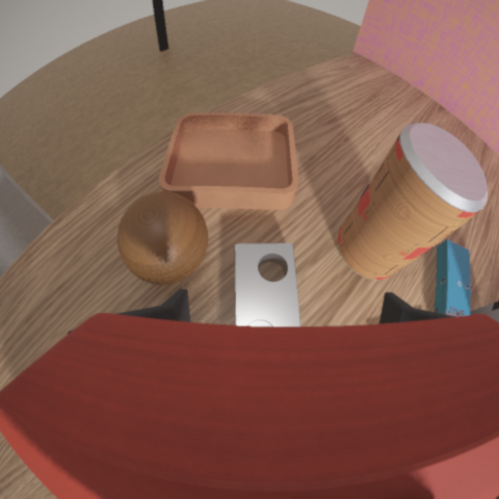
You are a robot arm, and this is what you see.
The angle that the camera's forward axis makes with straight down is 24°.
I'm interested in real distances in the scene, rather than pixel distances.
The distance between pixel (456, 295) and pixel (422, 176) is 15.1 centimetres.
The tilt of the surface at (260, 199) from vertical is 0°.
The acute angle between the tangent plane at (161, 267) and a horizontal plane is 62°.
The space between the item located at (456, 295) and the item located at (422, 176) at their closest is 4.6 centimetres.
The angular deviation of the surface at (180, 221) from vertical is 54°.
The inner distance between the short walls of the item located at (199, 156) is 11.1 centimetres.
